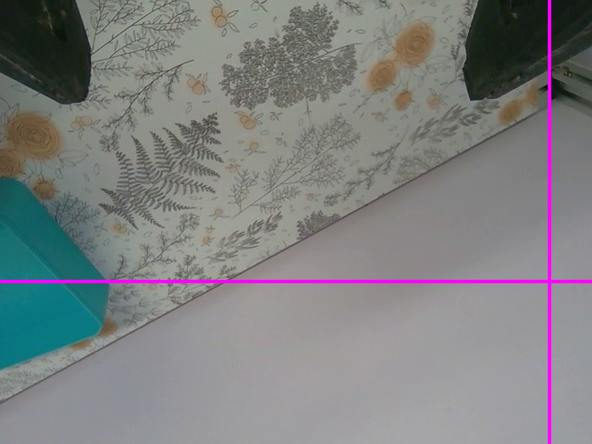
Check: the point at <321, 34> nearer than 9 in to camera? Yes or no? no
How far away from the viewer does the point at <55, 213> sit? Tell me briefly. That's 15.7 in.
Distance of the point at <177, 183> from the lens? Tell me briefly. It's 16.3 in away.
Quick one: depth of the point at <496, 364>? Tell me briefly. Maybe 12.8 in.
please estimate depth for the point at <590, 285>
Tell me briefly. Depth: 13.3 in.
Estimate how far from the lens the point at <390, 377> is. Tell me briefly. Around 14.0 in.
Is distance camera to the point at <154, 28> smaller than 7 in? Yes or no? no
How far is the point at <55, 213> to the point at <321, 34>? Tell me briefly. About 12.4 in, straight-line.
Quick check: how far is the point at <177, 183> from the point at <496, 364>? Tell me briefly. Approximately 13.3 in.
